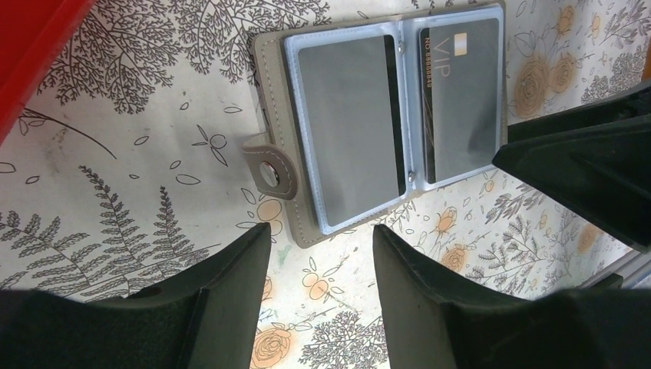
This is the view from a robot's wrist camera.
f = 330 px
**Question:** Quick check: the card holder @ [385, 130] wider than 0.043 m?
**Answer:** Yes.

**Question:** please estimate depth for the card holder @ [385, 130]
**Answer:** Roughly 0.171 m.

